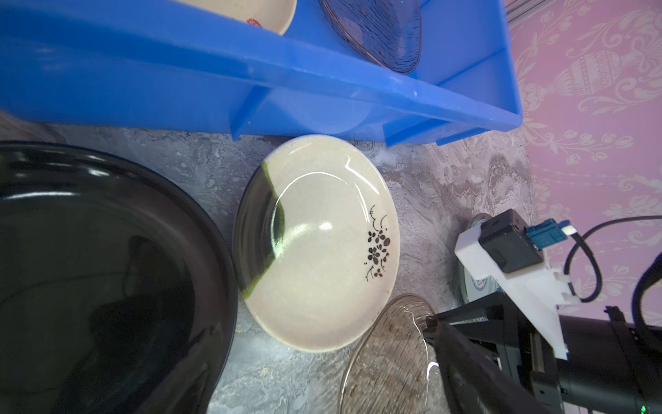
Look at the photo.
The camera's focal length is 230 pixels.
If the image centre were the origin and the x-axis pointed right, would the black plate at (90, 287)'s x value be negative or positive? Negative
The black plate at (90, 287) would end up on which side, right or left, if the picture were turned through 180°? Right
